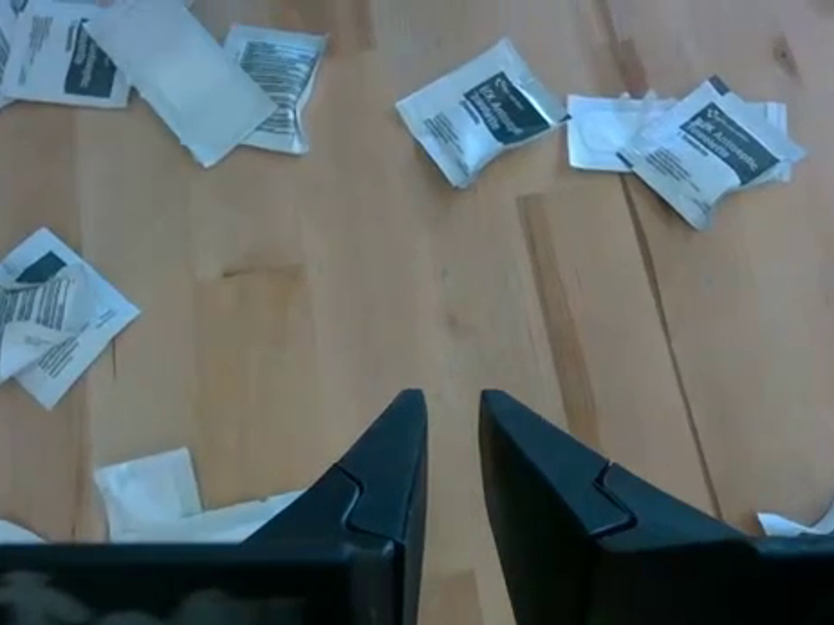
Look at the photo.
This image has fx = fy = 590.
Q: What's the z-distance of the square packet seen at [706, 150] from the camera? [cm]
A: 23.4 cm
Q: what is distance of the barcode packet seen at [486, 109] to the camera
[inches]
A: 9.6 in
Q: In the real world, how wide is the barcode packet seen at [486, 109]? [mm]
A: 57 mm
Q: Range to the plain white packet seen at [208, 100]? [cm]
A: 24.9 cm
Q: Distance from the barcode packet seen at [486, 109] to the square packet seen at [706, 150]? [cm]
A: 9.0 cm
